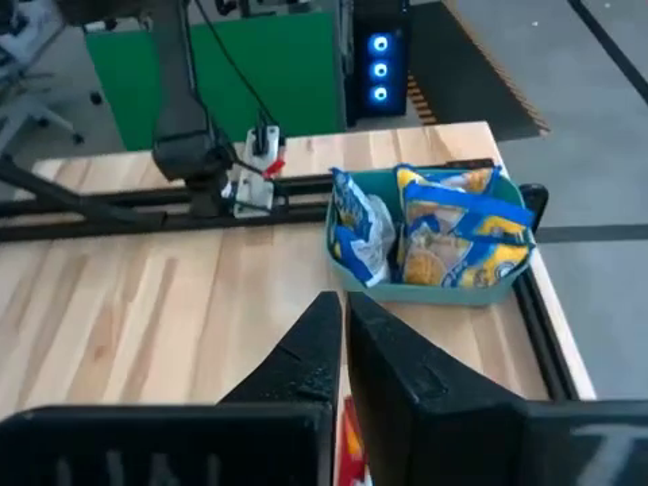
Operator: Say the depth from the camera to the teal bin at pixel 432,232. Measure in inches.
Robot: 16.0 inches.
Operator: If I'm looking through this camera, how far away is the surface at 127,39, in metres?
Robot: 1.506 metres or so.
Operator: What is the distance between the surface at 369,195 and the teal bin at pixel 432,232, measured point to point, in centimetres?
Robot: Around 14.0 centimetres.
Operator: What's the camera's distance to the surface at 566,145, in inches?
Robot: 74.5 inches from the camera.
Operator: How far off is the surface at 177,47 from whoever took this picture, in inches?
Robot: 20.3 inches.
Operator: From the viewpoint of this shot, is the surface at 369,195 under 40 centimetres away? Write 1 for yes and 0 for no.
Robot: 0
